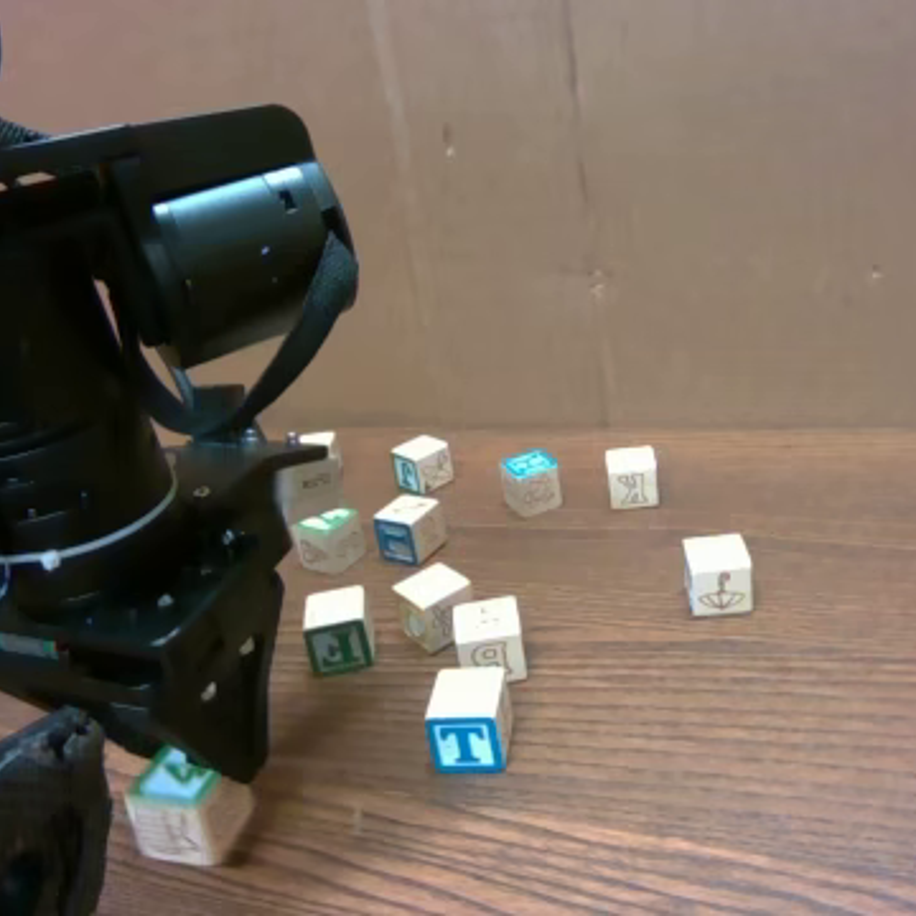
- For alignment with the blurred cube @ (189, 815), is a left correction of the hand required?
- Yes.
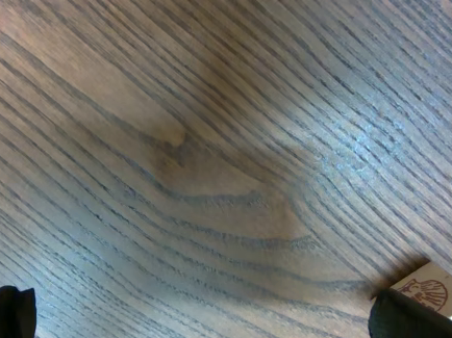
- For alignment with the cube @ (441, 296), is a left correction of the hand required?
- No.
